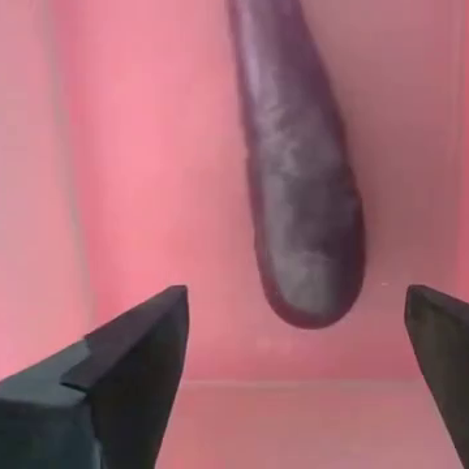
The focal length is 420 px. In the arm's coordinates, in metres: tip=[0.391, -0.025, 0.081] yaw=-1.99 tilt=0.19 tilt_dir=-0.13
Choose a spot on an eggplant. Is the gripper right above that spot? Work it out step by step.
Eggplant: at (306, 210)
Where the gripper would land: (295, 267)
Gap right in the picture ~ 0.004 m
Gap up in the picture ~ 0.021 m
Picture right, in the arm's axes = (cos(yaw), sin(yaw)) = (cos(-1.99), sin(-1.99)) = (-0.407, -0.913)
Picture up, in the arm's axes = (-sin(yaw), cos(yaw)) = (0.913, -0.407)
Move = gap right * picture right + gap up * picture up = 0.004 * (-0.407, -0.913) + 0.021 * (0.913, -0.407) = (0.018, -0.012) m
Goal = tip + move = (0.391, -0.025) + (0.018, -0.012) = (0.409, -0.037) m
Length of the move = sqrt(0.018**2 + (-0.012)**2) = 0.022 m
Lined up (within 0.02 m)? 0.022 >= 0.02, so no
